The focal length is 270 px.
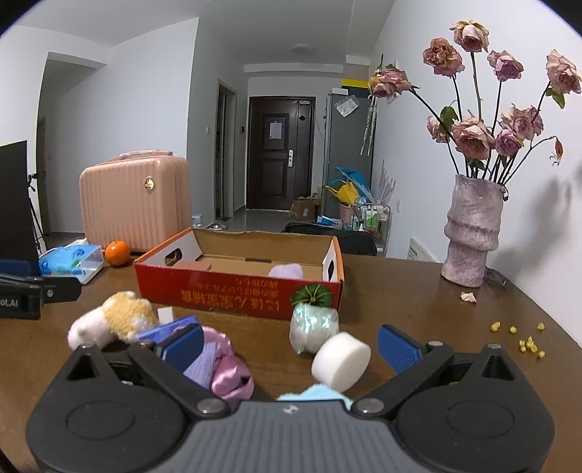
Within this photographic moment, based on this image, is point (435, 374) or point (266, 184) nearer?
point (435, 374)

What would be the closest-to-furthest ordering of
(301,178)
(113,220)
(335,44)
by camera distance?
(113,220)
(335,44)
(301,178)

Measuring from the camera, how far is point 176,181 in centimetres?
57.6

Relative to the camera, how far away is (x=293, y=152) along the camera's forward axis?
4.53 m

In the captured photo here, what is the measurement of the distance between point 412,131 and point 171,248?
1.63 metres

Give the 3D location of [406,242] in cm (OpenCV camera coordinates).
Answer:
(72.3, -12.9, 160.8)

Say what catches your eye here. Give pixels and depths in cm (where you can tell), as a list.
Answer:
- lilac towel (287, 271)
- yellow-and-white plush toy (116, 320): 27.2 cm
- purple satin cloth (226, 368): 22.3 cm
- pink block (195, 266)
- open red cardboard box (233, 295): 38.1 cm
- white foam disc (340, 360): 24.0 cm

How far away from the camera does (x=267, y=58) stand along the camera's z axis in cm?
343.3

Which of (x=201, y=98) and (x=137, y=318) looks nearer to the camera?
(x=137, y=318)

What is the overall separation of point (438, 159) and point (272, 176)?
3.90 m

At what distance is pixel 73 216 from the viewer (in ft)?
9.53

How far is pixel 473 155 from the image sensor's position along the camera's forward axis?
34.0cm

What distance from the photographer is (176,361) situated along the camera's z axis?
9.6cm

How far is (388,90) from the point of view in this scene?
0.36 m

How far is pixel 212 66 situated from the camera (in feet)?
8.57

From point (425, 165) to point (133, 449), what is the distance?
5.176ft

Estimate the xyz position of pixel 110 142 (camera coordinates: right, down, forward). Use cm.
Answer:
(-220.5, -146.3, 250.5)

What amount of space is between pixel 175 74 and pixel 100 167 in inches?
101.73
